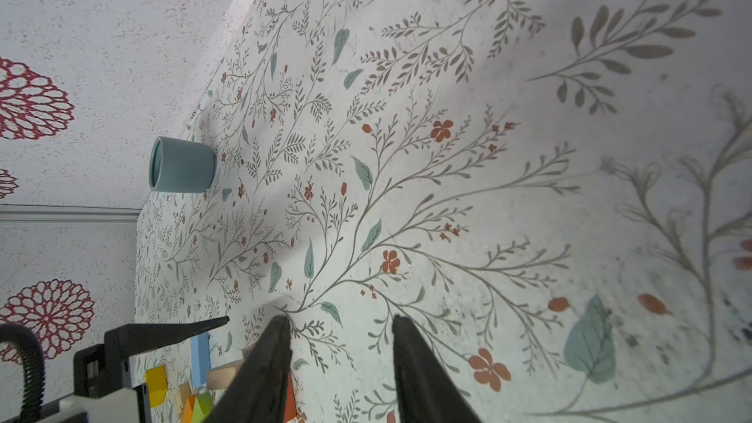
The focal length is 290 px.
### Does the blue block at (x=200, y=346) lie closer than 30 centimeters to the tips of the claw?
no

### What is the remaining forward travel for the fingers to reach the grey-blue cup at (x=183, y=162)? (in cm) Roughly is fine.
31

### The grey-blue cup at (x=183, y=162): left or right of the hand?
left

